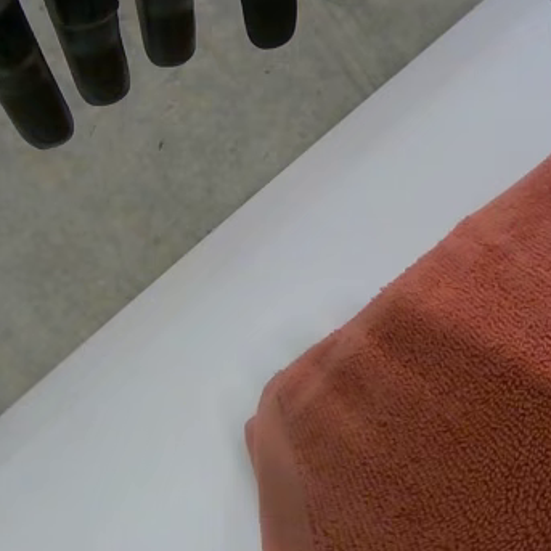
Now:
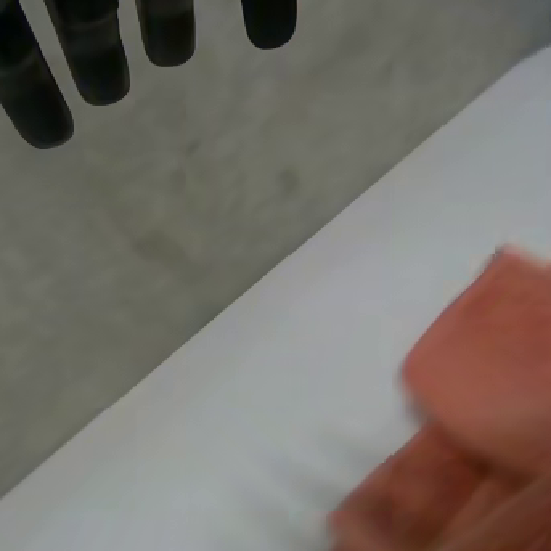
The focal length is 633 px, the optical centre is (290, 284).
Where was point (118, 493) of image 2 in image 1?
[332, 214]
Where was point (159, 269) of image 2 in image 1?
[343, 15]
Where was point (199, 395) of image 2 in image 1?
[404, 129]
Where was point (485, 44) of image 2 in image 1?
out of view
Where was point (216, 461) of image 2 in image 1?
[445, 168]
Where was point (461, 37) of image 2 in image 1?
out of view
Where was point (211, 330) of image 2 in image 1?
[398, 80]
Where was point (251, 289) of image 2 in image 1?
[439, 40]
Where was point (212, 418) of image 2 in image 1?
[428, 139]
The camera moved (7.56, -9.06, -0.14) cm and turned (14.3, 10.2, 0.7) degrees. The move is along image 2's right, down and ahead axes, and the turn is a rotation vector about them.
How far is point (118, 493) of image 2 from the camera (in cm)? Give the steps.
Match in image 1: (332, 214)
Lens distortion: small
Without the rotation = (332, 214) rotated by (-14.3, -10.2, -0.7) degrees = (218, 373)
Shift in y = 373 - 493 = -120 px
Pixels from centre = 373 - 284 = 89 px
Depth = (focal length * move down - pixels from centre * move ahead) / shift = (633 * (-9.06) - 89 * (-0.14)) / (-120) = (-5734.98 - (-12.46)) / (-120) = -5722.52 / (-120) = 47.7 cm
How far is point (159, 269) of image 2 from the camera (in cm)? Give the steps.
Match in image 1: (343, 15)
Lens distortion: small
Without the rotation = (343, 15) rotated by (-14.3, -10.2, -0.7) degrees = (228, 187)
Shift in y = 187 - 269 = -82 px
Pixels from centre = 187 - 284 = -97 px
Depth = (focal length * move down - pixels from centre * move ahead) / shift = (633 * (-9.06) - (-97) * (-0.14)) / (-82) = (-5734.98 - 13.58) / (-82) = -5748.56 / (-82) = 70.1 cm
